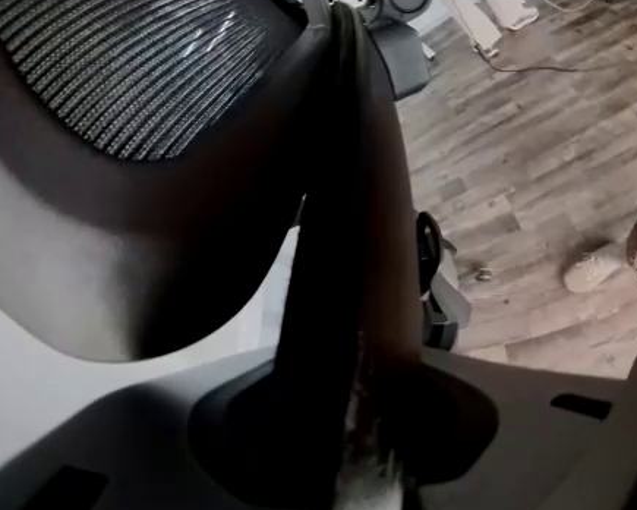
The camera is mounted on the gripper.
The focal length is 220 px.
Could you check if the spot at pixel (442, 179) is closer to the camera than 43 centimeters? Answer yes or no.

No.

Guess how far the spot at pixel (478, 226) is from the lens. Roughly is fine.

82 centimeters from the camera.

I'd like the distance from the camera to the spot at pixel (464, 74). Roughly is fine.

It's about 100 centimeters away.

